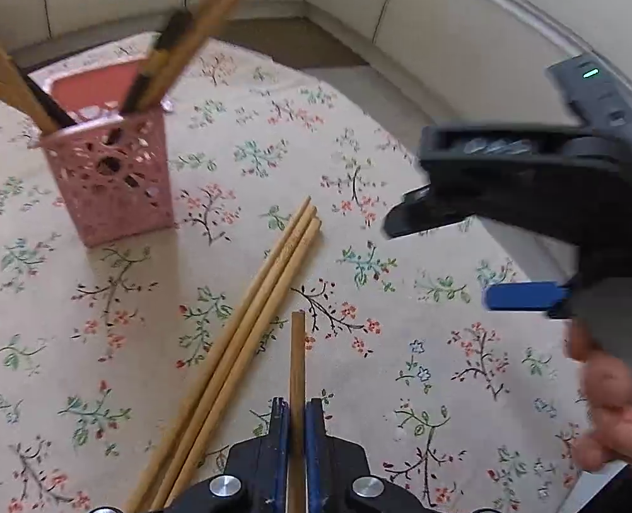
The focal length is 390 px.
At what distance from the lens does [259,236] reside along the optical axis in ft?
0.869

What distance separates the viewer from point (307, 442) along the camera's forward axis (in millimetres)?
96

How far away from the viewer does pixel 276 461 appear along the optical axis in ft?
0.271

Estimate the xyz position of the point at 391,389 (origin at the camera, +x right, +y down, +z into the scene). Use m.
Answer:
(0.046, 0.078, 0.219)

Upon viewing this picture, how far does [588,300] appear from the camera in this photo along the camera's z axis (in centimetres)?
11.8

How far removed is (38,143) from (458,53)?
83.9 cm

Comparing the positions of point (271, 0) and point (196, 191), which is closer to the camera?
point (196, 191)

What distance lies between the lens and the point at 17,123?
28.9cm

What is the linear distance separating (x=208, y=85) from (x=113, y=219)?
0.216m

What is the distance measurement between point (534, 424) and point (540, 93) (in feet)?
2.105

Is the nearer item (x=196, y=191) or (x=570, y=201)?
(x=570, y=201)

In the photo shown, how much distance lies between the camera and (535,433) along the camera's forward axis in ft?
0.718

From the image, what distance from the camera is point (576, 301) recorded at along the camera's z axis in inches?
4.87

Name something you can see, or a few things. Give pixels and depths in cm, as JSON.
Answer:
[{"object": "pink holder", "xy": [110, 181], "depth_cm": 20.0}]

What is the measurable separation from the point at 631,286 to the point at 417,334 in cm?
15.5

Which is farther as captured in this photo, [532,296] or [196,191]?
[196,191]

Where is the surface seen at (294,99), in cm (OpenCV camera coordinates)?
(-2.0, -16.3, 37.9)

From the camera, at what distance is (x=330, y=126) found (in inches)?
14.17
